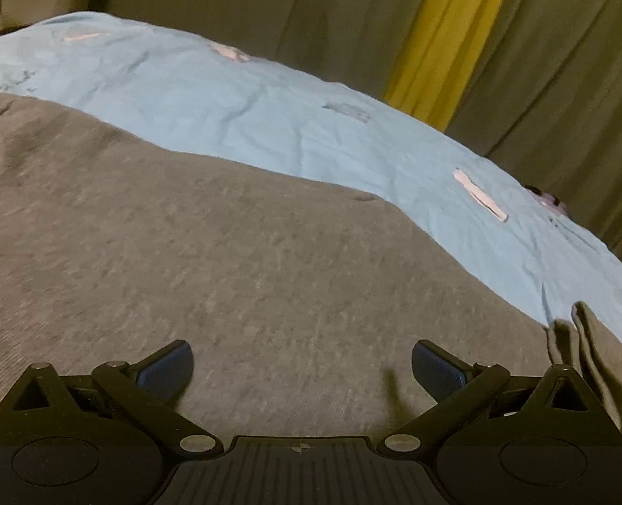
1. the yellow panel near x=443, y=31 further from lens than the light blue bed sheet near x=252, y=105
Yes.
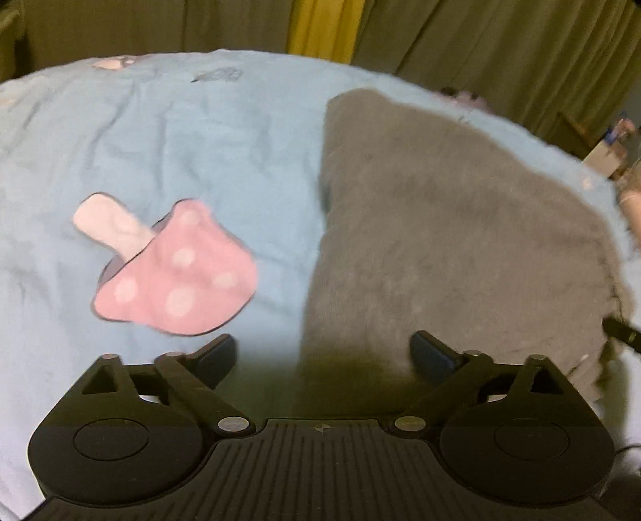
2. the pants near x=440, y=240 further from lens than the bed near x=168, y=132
No.
